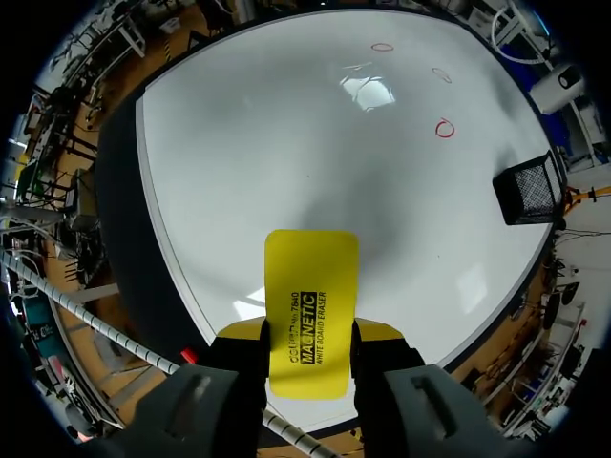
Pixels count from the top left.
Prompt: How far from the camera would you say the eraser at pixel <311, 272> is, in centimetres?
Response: About 9.3 centimetres.

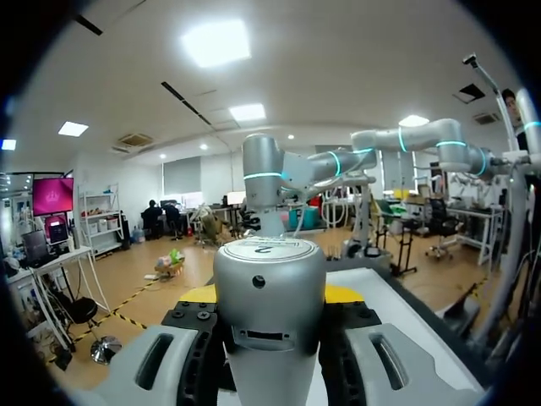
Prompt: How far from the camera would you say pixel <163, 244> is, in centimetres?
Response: About 388.6 centimetres.

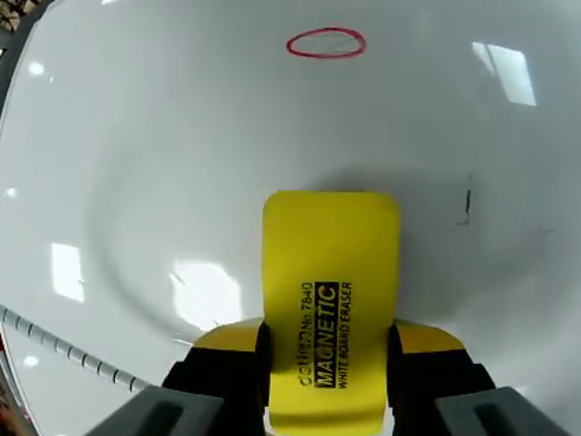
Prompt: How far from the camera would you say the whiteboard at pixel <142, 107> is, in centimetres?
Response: About 15.6 centimetres.

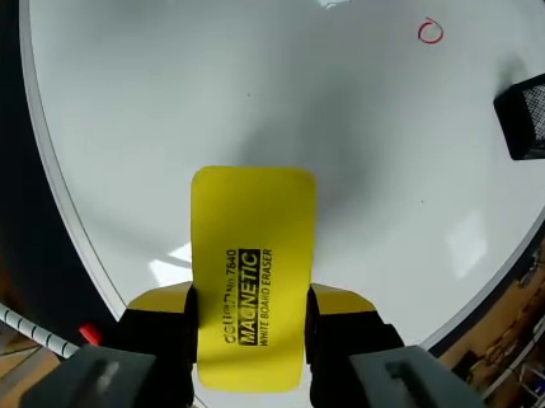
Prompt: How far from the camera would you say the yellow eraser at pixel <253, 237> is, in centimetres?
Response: About 9.4 centimetres.

